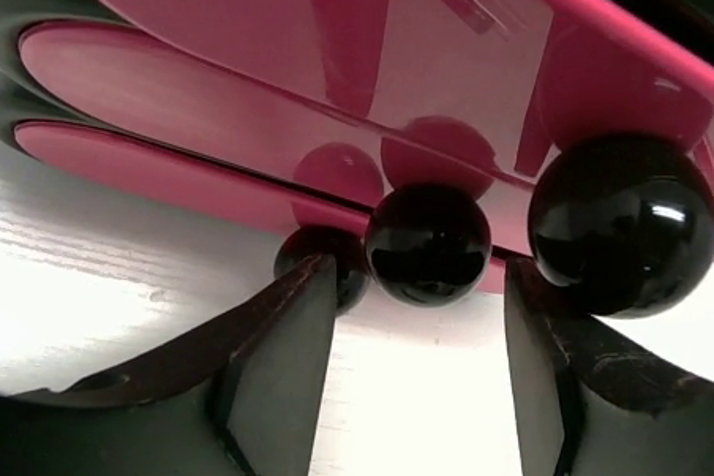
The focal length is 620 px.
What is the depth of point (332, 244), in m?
0.188
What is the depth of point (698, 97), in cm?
8.4
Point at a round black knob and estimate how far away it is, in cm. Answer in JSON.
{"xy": [621, 209], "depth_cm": 9.1}
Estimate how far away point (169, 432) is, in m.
0.062
